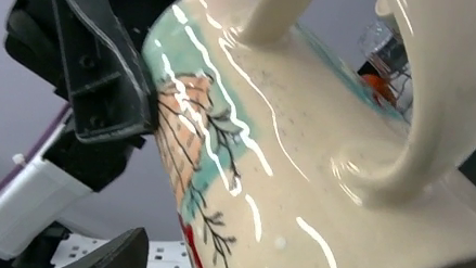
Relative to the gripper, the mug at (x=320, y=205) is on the right.
